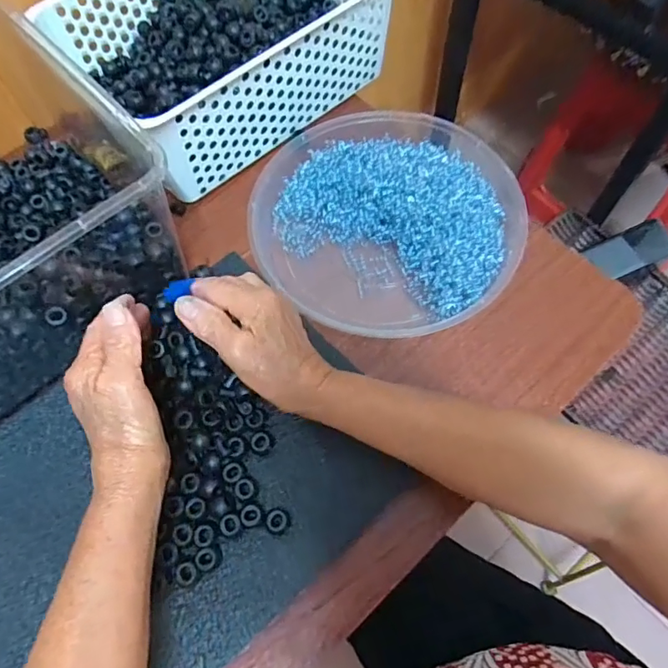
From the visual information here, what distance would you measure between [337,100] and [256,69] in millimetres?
129

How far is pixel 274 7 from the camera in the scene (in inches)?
19.47

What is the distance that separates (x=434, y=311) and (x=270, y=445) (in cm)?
17.3

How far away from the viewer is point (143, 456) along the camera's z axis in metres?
0.294

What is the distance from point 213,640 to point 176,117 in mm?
383

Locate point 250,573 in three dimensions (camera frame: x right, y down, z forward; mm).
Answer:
(-58, 165, 339)

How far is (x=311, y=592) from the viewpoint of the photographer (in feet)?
1.116

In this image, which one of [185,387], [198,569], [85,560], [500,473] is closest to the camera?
[85,560]

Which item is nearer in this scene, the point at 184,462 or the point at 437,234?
the point at 184,462

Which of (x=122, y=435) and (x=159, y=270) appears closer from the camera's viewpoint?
(x=122, y=435)

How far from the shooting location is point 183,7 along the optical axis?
484 mm

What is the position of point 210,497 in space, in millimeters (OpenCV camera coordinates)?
(-86, 114, 345)

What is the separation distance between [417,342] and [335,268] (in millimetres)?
102

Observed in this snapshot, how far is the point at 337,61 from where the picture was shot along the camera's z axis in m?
0.479

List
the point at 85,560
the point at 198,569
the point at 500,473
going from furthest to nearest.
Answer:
the point at 198,569 → the point at 500,473 → the point at 85,560

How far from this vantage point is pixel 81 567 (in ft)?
0.852

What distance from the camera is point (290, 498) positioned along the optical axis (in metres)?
0.359

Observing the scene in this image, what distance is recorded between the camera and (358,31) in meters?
0.470

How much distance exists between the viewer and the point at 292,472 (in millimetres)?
365

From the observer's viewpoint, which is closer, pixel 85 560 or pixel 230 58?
pixel 85 560

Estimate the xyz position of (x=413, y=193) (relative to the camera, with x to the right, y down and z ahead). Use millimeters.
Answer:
(69, -123, 432)

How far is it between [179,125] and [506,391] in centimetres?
34.0

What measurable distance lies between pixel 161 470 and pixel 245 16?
427mm
